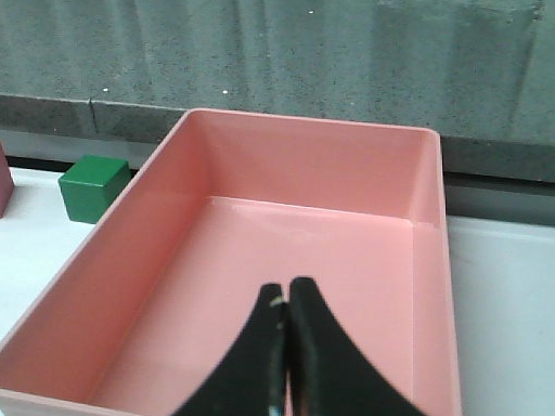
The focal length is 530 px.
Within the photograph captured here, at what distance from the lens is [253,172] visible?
0.540 meters

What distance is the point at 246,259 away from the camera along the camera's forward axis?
48.9 centimetres

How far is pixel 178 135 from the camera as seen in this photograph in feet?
1.588

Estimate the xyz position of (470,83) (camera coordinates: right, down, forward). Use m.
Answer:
(0.218, -0.140, 0.594)

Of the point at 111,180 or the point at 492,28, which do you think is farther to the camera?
the point at 492,28

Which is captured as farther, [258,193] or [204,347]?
[258,193]

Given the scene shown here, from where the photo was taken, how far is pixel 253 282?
466 mm

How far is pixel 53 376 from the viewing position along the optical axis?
33.5 centimetres

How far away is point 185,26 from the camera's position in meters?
0.732

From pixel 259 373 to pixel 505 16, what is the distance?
2.792 feet

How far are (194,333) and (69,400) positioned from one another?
0.100 metres

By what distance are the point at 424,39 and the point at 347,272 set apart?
0.389m

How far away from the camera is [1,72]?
0.590 metres

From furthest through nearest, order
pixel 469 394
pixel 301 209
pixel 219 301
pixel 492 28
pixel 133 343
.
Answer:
pixel 492 28 → pixel 301 209 → pixel 219 301 → pixel 133 343 → pixel 469 394

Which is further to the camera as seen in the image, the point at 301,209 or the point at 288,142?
the point at 301,209

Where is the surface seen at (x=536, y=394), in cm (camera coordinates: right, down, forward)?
(18.2, 13.1, 38.6)

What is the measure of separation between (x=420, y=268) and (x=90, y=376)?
0.866 feet

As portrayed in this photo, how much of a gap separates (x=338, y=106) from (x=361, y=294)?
19.9 cm

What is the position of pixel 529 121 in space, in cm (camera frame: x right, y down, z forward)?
(24.7, -8.5, 52.1)

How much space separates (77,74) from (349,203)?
0.331 meters

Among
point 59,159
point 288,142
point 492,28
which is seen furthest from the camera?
point 492,28

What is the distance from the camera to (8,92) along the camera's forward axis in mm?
553

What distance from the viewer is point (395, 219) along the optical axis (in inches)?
21.16
